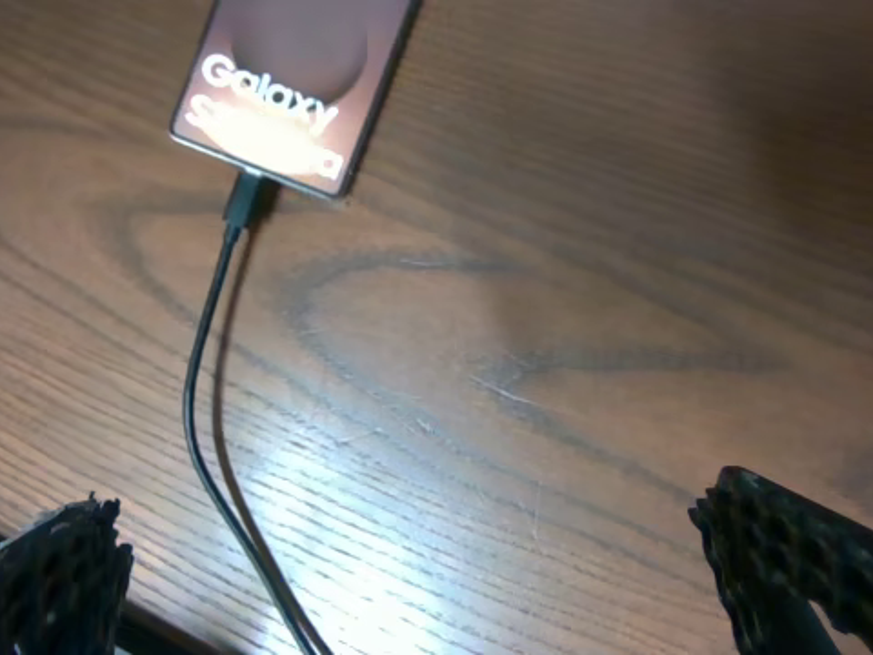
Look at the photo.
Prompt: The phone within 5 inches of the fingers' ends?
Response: no

